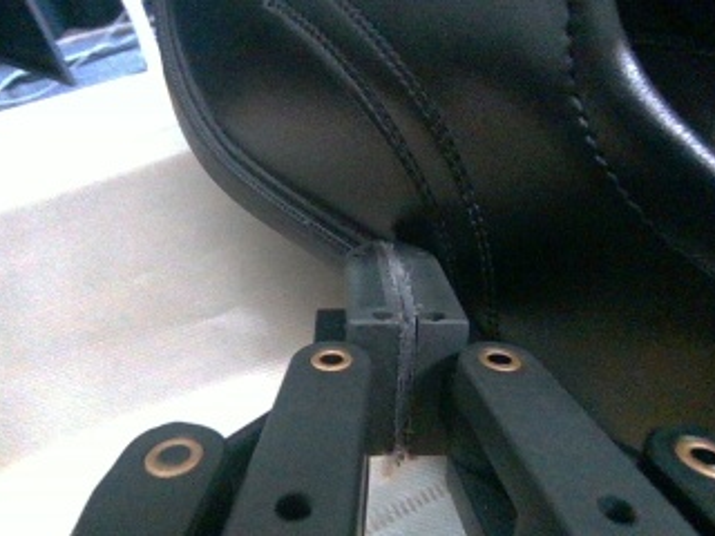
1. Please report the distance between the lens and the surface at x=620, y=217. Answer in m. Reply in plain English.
The distance between the lens and the surface at x=620, y=217 is 0.073 m.
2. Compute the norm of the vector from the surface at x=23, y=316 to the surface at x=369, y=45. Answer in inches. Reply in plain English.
From the surface at x=23, y=316 to the surface at x=369, y=45 it is 7.0 in.
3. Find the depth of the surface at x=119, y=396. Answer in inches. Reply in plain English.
The estimated depth of the surface at x=119, y=396 from the camera is 6.3 in.
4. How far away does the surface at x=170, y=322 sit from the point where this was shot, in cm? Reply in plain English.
Seen from the camera, the surface at x=170, y=322 lies at a depth of 17.9 cm.
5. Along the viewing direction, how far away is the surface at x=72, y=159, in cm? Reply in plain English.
The distance between the lens and the surface at x=72, y=159 is 24.7 cm.
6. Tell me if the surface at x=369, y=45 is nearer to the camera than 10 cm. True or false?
True
